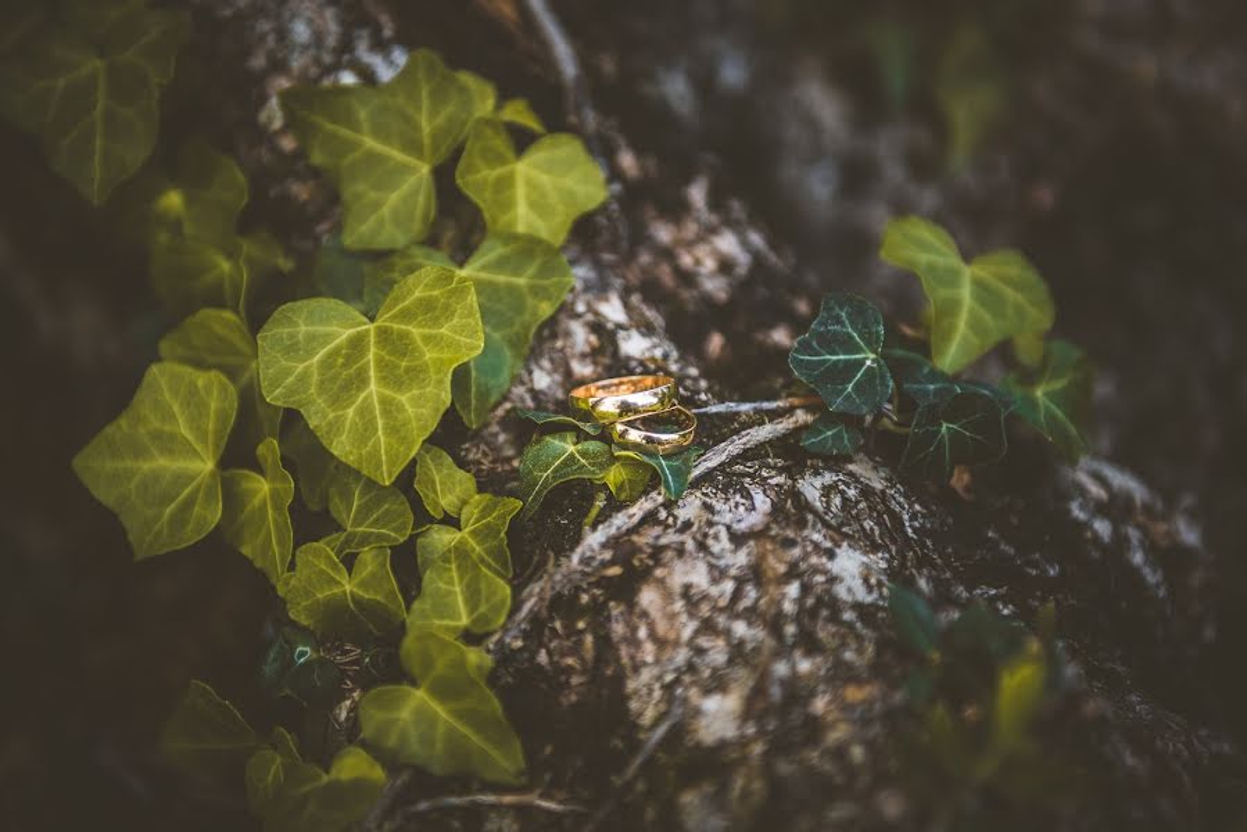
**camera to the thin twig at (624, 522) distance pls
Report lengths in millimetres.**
165 mm.

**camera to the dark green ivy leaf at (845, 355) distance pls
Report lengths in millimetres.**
174 mm.

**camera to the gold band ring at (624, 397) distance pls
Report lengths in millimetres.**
167 mm.

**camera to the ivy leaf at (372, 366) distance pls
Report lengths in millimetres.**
165 mm.

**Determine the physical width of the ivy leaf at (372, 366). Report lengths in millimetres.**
43 mm.

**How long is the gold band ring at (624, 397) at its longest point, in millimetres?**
21 mm.

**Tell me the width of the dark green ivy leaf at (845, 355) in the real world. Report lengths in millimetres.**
19 mm.

